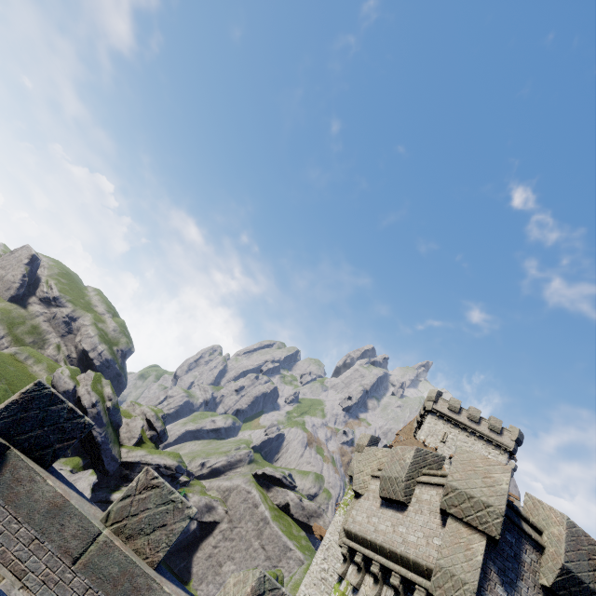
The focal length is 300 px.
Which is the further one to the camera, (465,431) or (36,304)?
(36,304)

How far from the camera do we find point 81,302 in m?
76.7

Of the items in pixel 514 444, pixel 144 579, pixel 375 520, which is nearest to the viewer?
pixel 144 579

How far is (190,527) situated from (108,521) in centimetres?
6629

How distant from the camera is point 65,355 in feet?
222

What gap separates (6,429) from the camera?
17.0ft

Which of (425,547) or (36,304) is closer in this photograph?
(425,547)

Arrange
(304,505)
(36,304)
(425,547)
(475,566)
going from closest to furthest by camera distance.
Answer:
(475,566) → (425,547) → (304,505) → (36,304)

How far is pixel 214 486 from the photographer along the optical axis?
212ft

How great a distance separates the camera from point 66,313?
7062cm

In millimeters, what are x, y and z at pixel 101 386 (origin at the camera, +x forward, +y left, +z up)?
(51531, 33898, -15379)

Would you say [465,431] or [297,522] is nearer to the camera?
[465,431]

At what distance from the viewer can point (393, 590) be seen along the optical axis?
27.8 feet

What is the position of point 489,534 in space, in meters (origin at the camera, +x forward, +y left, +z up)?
(7.36, -4.73, -5.83)

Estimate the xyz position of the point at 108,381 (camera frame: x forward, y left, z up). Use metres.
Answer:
(53.12, 33.78, -14.86)

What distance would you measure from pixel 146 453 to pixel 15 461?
57792 mm

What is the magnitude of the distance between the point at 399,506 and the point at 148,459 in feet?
182

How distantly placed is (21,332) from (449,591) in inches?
3264

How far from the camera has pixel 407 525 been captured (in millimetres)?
9023

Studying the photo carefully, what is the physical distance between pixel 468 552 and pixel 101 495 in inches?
2340

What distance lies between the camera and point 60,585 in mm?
4668

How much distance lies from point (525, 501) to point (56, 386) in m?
59.7

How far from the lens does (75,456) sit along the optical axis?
154 feet
